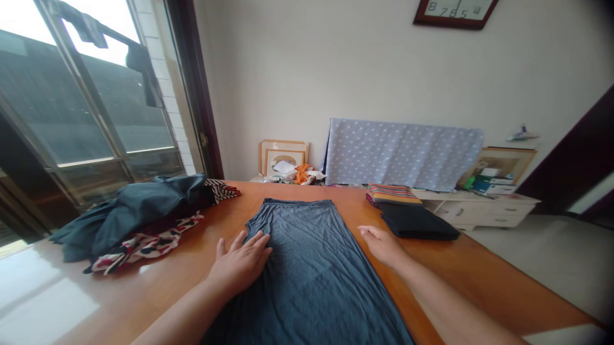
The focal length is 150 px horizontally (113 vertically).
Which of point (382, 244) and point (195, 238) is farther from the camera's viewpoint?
point (195, 238)

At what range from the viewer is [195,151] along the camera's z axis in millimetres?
1255

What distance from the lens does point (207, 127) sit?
3.922 ft

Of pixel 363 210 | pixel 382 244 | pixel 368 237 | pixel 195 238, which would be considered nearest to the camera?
pixel 382 244

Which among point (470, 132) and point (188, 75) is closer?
point (188, 75)

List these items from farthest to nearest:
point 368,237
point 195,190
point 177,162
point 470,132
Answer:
point 177,162 > point 470,132 > point 195,190 > point 368,237

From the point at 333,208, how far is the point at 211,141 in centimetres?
123.6

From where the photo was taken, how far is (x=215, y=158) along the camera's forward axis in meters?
1.343

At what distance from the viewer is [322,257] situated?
0.377 m

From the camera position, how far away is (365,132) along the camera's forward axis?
4.093ft

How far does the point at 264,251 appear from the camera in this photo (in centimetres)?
35.0

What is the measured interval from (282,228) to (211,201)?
33.4 centimetres

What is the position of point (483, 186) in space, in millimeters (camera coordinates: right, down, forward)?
(1880, 131, 1648)

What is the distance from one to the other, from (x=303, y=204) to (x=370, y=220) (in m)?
0.265

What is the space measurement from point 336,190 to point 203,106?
124.1cm

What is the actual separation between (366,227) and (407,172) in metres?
1.317

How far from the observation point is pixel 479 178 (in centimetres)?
168.9

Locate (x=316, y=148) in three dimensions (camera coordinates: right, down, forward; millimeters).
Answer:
(80, -378, 1514)

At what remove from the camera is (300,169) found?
139.0 cm

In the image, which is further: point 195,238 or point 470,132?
point 470,132

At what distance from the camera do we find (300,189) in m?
0.785

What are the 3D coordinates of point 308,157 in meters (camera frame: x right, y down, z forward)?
(-0.002, -0.263, 1.554)

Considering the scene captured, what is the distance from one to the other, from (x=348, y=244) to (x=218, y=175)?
146.5 cm
